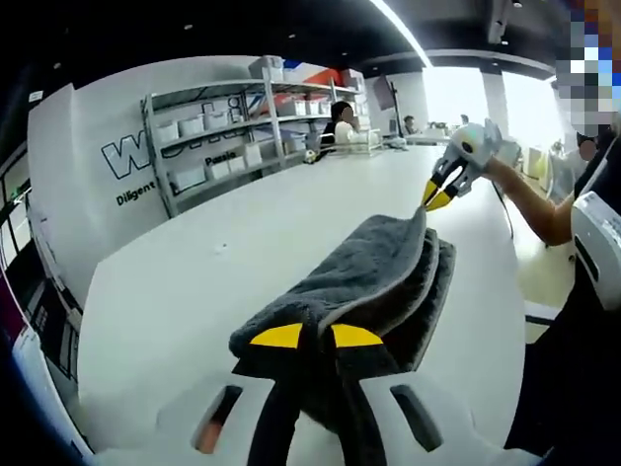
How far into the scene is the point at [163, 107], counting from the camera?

around 170.6 centimeters

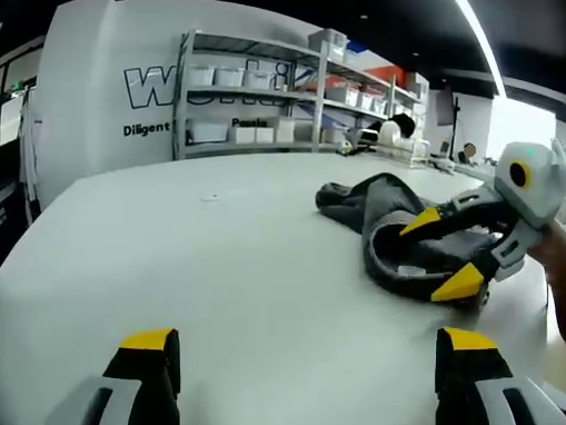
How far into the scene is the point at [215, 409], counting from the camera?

around 10.2 centimeters

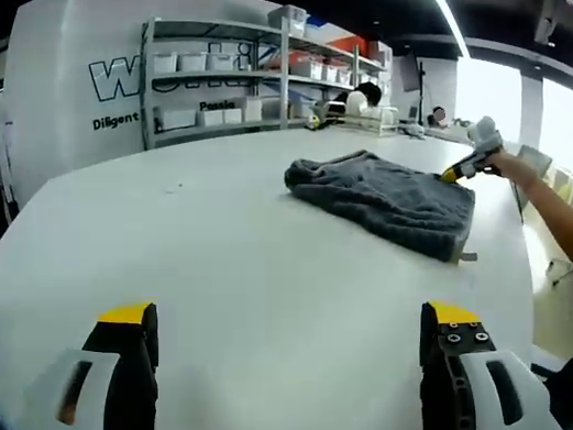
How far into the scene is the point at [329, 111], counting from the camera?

around 143.1 centimeters

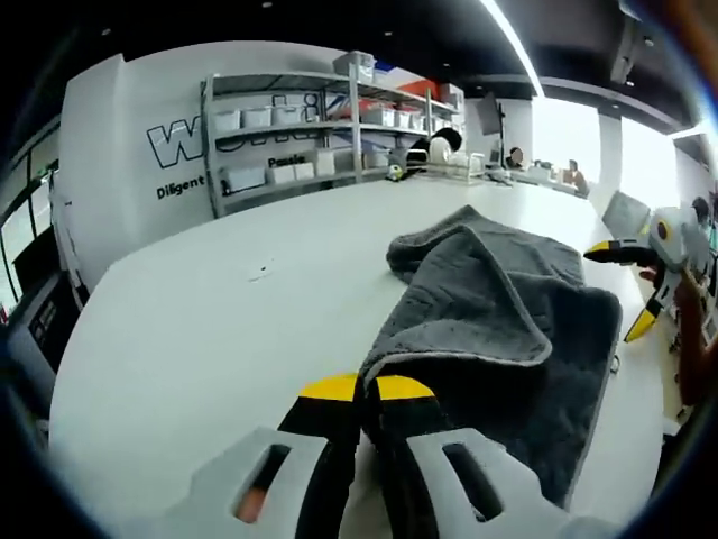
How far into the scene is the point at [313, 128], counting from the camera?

around 256.7 centimeters

